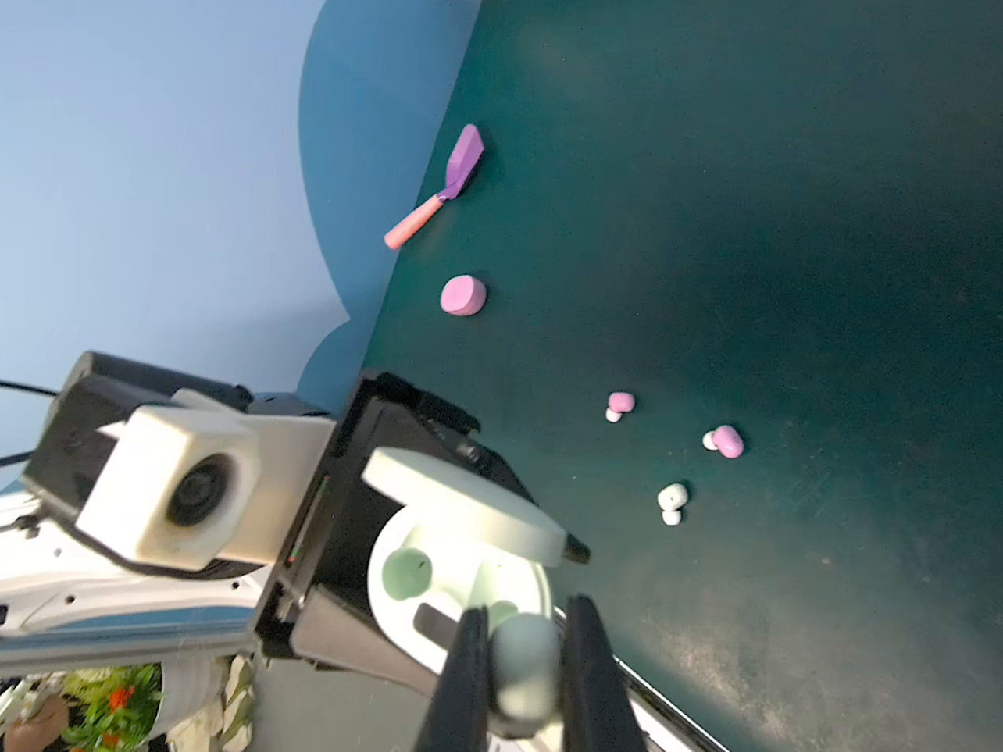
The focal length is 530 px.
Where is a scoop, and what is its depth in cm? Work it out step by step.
Pixel: (469, 146)
Endpoints: (397, 248), (480, 135)
Size in the image = √((480 - 397)² + (248 - 135)²) = 140 px
Real size ≈ 19.1 cm
Depth = focal length × real size / size in the image = 530 × 19.1 / 140 = 72.3 cm
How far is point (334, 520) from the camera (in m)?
0.180
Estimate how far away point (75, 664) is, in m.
0.634
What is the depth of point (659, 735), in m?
0.353
